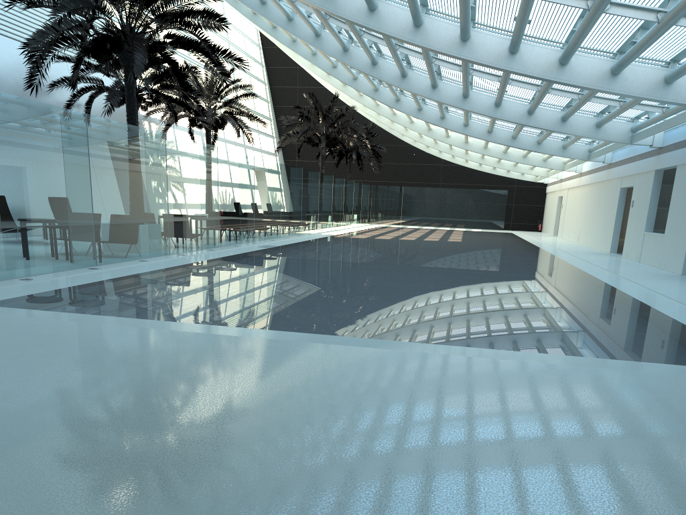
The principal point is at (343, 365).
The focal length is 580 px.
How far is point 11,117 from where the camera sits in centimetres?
859

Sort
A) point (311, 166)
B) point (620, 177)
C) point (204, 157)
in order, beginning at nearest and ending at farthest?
point (204, 157)
point (620, 177)
point (311, 166)

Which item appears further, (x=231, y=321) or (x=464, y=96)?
(x=464, y=96)

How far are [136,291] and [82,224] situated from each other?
9.31 feet

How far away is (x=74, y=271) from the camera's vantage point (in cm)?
1001

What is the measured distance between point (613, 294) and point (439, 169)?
3298 centimetres

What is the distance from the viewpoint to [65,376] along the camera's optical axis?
432 centimetres

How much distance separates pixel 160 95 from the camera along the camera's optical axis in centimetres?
1872

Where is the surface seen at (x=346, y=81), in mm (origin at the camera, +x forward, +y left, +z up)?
(23219, -120, 11312)

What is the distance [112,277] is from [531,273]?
9.02 meters

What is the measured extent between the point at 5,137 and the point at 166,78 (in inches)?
452

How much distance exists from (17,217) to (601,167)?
22131mm

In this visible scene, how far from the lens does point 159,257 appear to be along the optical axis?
12878 millimetres

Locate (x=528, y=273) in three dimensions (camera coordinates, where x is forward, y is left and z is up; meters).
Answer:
(13.44, -4.28, 2.14)

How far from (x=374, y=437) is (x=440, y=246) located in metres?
19.0

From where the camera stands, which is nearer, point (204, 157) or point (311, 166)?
point (204, 157)

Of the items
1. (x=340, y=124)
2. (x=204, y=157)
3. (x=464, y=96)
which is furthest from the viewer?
(x=340, y=124)

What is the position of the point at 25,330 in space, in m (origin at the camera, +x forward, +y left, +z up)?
(5.66, 3.08, 0.34)

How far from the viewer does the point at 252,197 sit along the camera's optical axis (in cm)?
1849

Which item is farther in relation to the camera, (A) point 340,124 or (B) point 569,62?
(A) point 340,124

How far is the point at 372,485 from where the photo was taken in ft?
9.32

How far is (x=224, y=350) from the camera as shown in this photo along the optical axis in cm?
526

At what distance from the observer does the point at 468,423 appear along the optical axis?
3.72m
